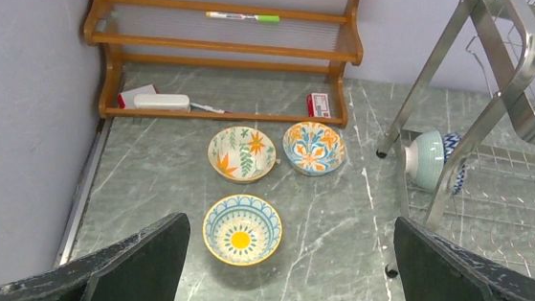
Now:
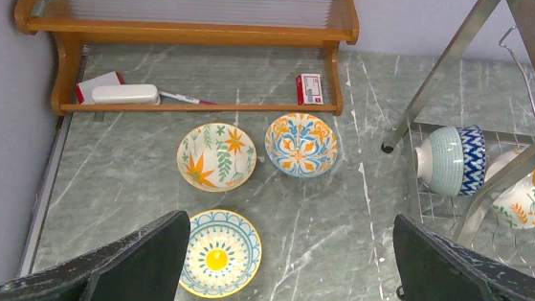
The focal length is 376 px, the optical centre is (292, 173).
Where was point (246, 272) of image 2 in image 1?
[267, 249]
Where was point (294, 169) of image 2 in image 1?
[306, 169]
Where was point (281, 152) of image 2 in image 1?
[295, 155]
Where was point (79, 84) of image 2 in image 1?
[121, 93]
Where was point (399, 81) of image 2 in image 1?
[394, 103]
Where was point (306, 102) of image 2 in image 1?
[316, 115]
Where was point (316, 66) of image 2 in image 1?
[323, 89]
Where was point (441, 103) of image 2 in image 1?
[431, 123]
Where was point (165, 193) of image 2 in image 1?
[194, 184]
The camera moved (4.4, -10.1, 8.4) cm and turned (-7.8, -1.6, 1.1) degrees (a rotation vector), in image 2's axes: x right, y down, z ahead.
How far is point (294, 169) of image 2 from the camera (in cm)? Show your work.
Match in image 1: (306, 169)
Lens distortion: small
Corrected for the turn = (306, 169) rotated by (7.8, 1.6, -1.1) degrees = (316, 117)
Disparity in y = 117 − 169 = -52 px
Pixels from centre = 117 − 173 = -56 px
Depth = (focal length × move down − pixels from centre × move ahead) ÷ disparity = (376 × (-10.1) − (-56) × 8.4) ÷ (-52) = (-3797.6 − (-470.4)) ÷ (-52) = -3327.2 ÷ (-52) = 64.0 cm
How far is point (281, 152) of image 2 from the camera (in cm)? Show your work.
Match in image 1: (295, 155)
Lens distortion: small
Corrected for the turn = (295, 155) rotated by (7.8, 1.6, -1.1) degrees = (305, 103)
Disparity in y = 103 − 152 = -49 px
Pixels from centre = 103 − 173 = -70 px
Depth = (focal length × move down − pixels from centre × move ahead) ÷ disparity = (376 × (-10.1) − (-70) × 8.4) ÷ (-49) = (-3797.6 − (-588)) ÷ (-49) = -3209.6 ÷ (-49) = 65.5 cm
